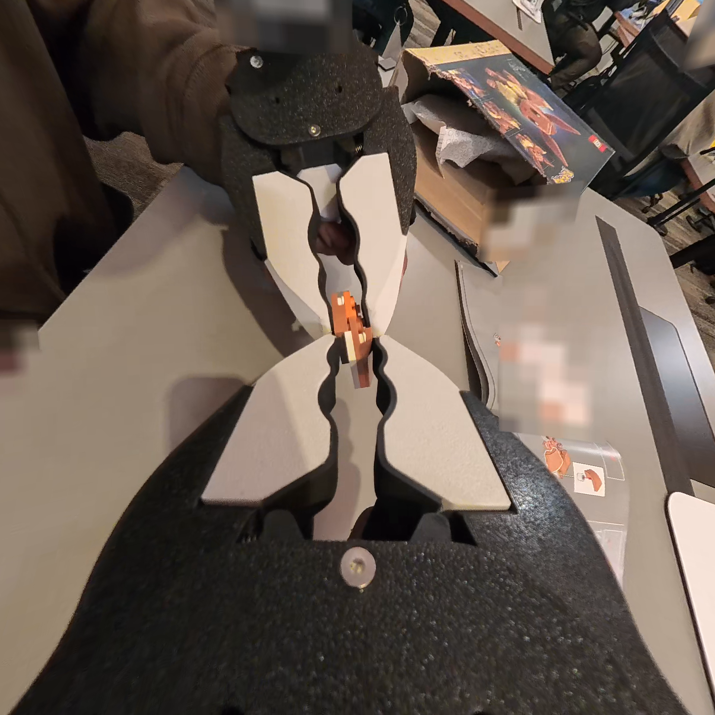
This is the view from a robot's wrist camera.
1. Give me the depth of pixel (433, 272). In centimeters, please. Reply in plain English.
From the viewpoint of this photo, pixel (433, 272) is 32.8 cm away.
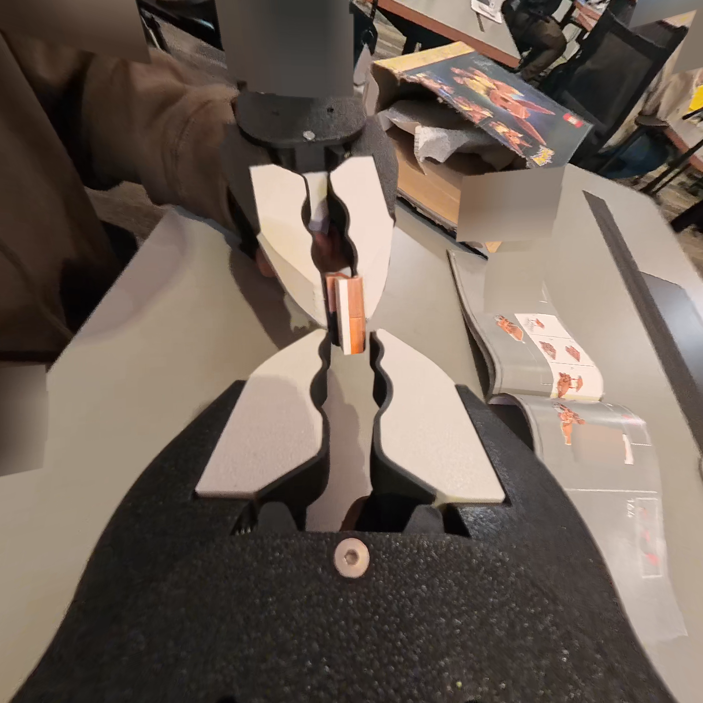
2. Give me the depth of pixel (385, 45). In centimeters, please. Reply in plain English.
From the viewpoint of this photo, pixel (385, 45) is 248.0 cm away.
